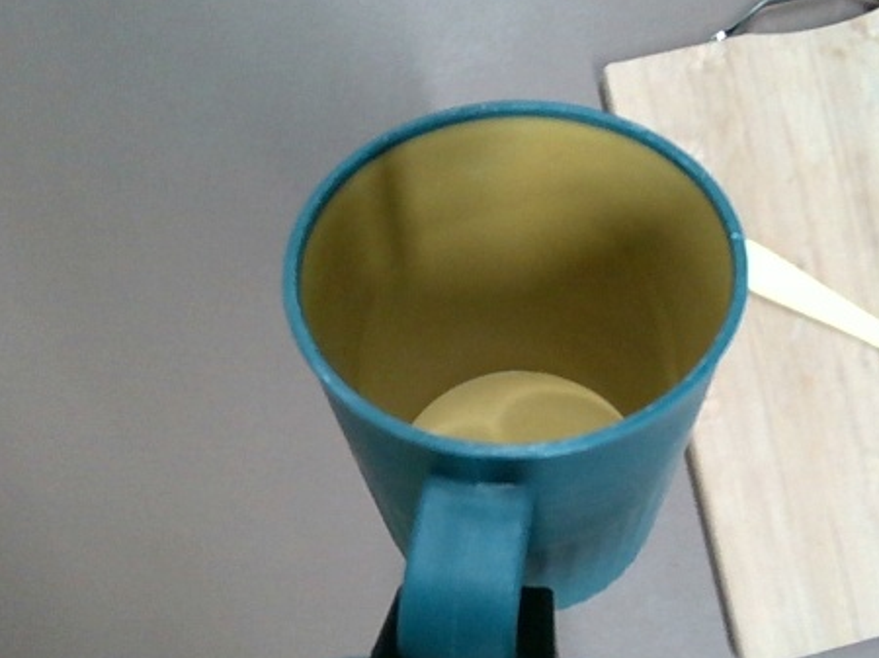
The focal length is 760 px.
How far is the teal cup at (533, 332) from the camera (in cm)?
16.2
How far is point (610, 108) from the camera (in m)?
0.394
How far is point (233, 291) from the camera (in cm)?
39.8
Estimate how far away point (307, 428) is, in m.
0.401
